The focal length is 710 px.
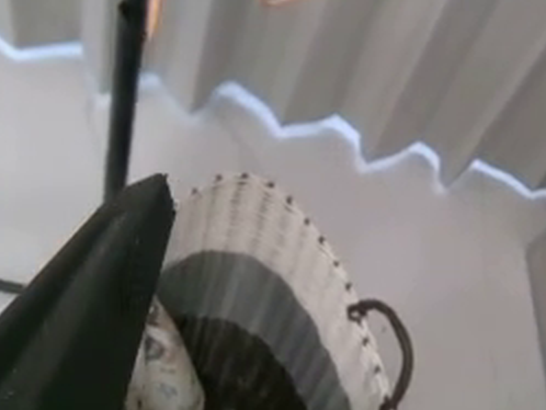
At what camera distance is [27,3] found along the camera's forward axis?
1453mm

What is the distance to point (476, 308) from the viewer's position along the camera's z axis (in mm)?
1475

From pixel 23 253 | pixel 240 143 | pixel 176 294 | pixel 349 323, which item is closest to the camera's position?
pixel 349 323

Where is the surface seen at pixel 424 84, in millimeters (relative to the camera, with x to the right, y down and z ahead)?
(313, -250, 1441)

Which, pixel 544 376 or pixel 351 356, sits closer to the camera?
pixel 351 356

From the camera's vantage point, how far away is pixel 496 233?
1.60 m

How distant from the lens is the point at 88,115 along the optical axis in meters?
1.51

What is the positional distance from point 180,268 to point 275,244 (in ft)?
0.44

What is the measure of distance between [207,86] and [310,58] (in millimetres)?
233

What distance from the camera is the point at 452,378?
1.37m

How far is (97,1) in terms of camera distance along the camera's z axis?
139.9 centimetres

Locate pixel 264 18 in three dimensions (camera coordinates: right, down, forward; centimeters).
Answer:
(-1.3, -35.9, 139.2)

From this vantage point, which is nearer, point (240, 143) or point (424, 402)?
point (424, 402)

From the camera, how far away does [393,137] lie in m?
1.57

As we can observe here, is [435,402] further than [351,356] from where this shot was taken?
Yes

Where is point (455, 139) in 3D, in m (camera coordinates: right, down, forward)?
(0.412, -0.150, 1.571)

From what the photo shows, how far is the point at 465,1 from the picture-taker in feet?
4.15

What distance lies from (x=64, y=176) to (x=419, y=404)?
2.631 ft

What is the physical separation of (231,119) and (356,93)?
0.28 metres

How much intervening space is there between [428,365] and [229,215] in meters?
0.61

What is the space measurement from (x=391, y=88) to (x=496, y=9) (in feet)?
0.91

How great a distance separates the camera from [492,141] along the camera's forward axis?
1.58 meters

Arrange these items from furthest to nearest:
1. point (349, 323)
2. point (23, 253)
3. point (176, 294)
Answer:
point (23, 253)
point (176, 294)
point (349, 323)
